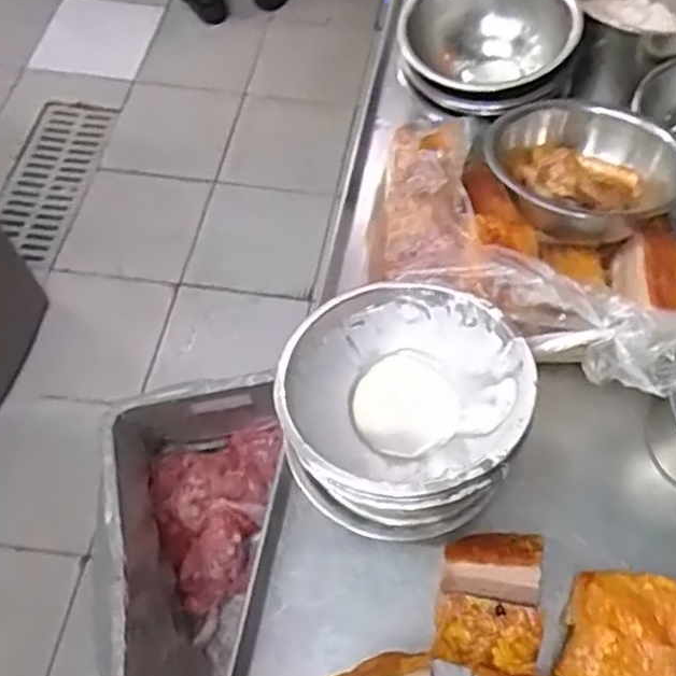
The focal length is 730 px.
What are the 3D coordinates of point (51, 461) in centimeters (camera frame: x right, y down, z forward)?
(-56.1, 24.3, 153.9)

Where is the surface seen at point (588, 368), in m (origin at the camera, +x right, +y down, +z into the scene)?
(0.200, 0.025, 0.569)

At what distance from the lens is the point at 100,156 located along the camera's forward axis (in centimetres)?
198.9

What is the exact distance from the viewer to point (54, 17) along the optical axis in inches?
91.34

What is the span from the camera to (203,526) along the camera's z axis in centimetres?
132.6

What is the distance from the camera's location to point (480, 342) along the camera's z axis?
0.544 metres

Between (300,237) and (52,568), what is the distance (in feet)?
2.726

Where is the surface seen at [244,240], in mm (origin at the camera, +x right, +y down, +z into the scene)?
(-208, -223, 1712)

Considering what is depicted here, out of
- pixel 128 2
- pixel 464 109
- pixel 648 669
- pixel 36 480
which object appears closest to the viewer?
pixel 648 669

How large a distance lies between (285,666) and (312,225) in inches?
48.99

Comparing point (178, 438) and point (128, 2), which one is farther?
point (128, 2)

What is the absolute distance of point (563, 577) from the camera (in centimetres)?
56.1

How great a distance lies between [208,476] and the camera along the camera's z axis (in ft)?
4.443

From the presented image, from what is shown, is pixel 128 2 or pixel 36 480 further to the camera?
pixel 128 2

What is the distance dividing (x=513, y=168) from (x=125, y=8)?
2009 millimetres

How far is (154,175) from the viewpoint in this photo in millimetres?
1890

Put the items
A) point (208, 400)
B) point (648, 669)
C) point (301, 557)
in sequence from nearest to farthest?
point (648, 669)
point (301, 557)
point (208, 400)

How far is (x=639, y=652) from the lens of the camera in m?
0.486

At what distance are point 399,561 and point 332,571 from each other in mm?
54

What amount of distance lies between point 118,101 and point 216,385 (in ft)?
3.576

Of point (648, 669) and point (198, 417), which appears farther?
point (198, 417)

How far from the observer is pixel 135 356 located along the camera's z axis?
5.559 ft

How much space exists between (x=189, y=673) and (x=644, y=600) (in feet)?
3.222
